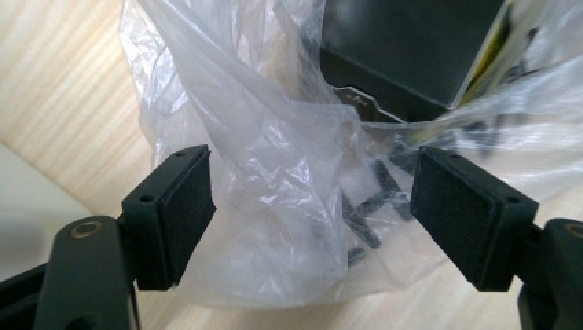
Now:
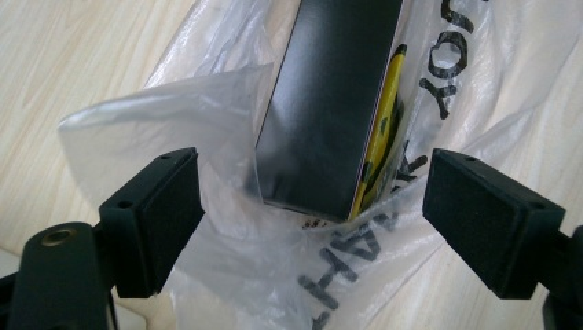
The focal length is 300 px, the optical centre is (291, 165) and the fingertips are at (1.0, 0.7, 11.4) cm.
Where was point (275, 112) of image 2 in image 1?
out of view
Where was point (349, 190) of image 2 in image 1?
[462, 68]
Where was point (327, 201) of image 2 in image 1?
[425, 75]
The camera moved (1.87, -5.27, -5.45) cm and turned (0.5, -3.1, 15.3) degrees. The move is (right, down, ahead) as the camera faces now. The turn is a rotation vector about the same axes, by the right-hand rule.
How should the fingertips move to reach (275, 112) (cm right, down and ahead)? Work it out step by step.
Same point in image 1: out of view, so can't triangulate
Estimated depth ~ 15.7 cm
Right of the camera = (x - centre x) * depth / focal length = (275 - 291) * 15.7 / 300 = -0.8 cm
Down from the camera = (y - centre y) * depth / focal length = (112 - 165) * 15.7 / 300 = -2.8 cm
From the fingertips = (right, down, depth) - fingertips = (-0.8, -2.8, 15.7) - (1.0, 0.7, 11.4) = (-1.8, -3.5, 4.3) cm
Is that point where the fingertips would close? no
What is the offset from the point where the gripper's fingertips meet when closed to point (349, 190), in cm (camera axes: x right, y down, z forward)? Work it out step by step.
Same point in image 1: (462, 68)
Lens distortion: small
Corrected for the turn = (462, 68) rotated by (-0.5, 3.1, -15.3) degrees = (451, 23)
Shift in y = 23 - 190 = -167 px
Pixels from centre = 23 - 165 = -142 px
Depth = (focal length * move down - pixels from centre * move ahead) / shift = (300 * (-5.27) - (-142) * (-5.45)) / (-167) = (-1581 - 773.9) / (-167) = -2354.9 / (-167) = 14.1 cm
Right of the camera = (x - centre x) * depth / focal length = (349 - 291) * 14.1 / 300 = 2.7 cm
Down from the camera = (y - centre y) * depth / focal length = (190 - 165) * 14.1 / 300 = 1.2 cm
From the fingertips = (right, down, depth) - fingertips = (2.7, 1.2, 14.1) - (1.0, 0.7, 11.4) = (1.7, 0.5, 2.7) cm
Is that point where the fingertips would close? no
